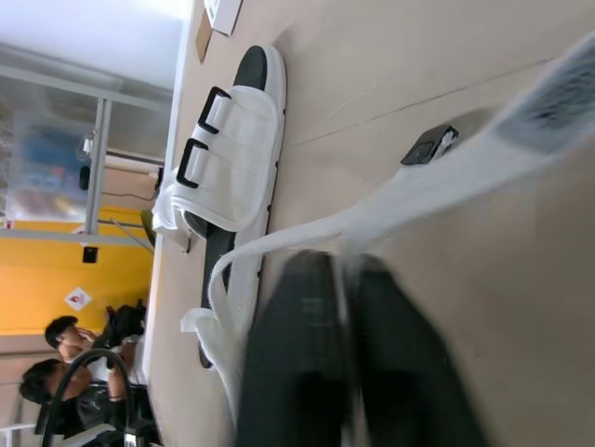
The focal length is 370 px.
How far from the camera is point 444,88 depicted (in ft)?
0.453

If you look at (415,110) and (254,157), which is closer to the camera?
(415,110)

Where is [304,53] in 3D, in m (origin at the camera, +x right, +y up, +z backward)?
(0.005, 0.121, -0.252)

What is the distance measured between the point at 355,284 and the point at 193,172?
0.212 metres

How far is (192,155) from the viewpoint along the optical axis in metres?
0.258

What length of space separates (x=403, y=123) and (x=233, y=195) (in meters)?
0.144

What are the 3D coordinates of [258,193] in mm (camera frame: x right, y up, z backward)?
(-28, 24, -258)

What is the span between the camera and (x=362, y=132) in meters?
0.182

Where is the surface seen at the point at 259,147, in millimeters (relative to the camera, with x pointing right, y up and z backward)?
(-28, 58, -267)

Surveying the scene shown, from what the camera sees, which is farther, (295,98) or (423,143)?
(295,98)

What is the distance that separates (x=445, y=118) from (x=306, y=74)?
0.138 metres

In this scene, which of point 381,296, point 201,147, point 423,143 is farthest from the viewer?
point 201,147

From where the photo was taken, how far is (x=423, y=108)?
0.482 ft

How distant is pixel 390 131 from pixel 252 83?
16.2 cm

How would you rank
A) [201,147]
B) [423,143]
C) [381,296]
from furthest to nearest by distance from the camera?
[201,147]
[423,143]
[381,296]

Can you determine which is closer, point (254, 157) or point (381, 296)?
point (381, 296)

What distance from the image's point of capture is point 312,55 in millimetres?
242

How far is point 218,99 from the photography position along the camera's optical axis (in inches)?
10.71

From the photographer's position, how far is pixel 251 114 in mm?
270

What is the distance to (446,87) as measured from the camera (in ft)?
0.450

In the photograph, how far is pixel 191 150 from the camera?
0.862 ft

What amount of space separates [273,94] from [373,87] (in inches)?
4.30

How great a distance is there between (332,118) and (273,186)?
0.078 meters
